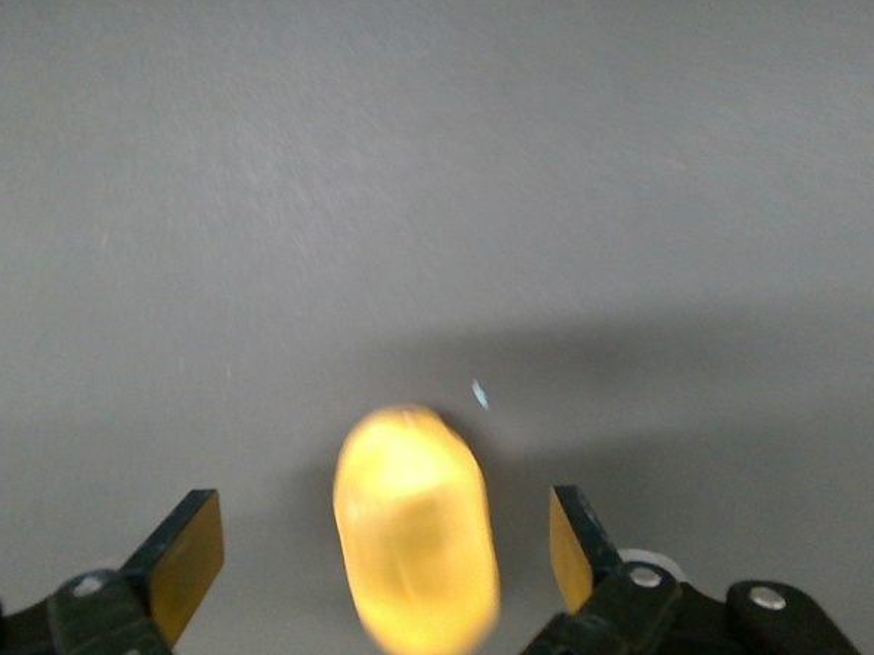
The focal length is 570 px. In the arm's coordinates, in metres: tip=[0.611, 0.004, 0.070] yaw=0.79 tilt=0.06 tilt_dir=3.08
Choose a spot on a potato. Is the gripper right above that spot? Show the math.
Potato: at (415, 533)
Going straight down, the gripper lands at: (397, 485)
Error right in the image ~ 0.006 m
Error up in the image ~ -0.017 m
Image right, in the arm's axes = (cos(yaw), sin(yaw)) = (cos(0.79), sin(0.79)) = (0.704, 0.710)
Image up, in the arm's axes = (-sin(yaw), cos(yaw)) = (-0.710, 0.704)
Move = error right * image right + error up * image up = 0.006 * (0.704, 0.710) + (-0.017) * (-0.710, 0.704) = (0.016, -0.008) m
Goal = tip + move = (0.611, 0.004) + (0.016, -0.008) = (0.627, -0.004) m
Length of the move = sqrt(0.016**2 + (-0.008)**2) = 0.018 m
Lined up (within 0.02 m)? 0.018 < 0.02, so yes
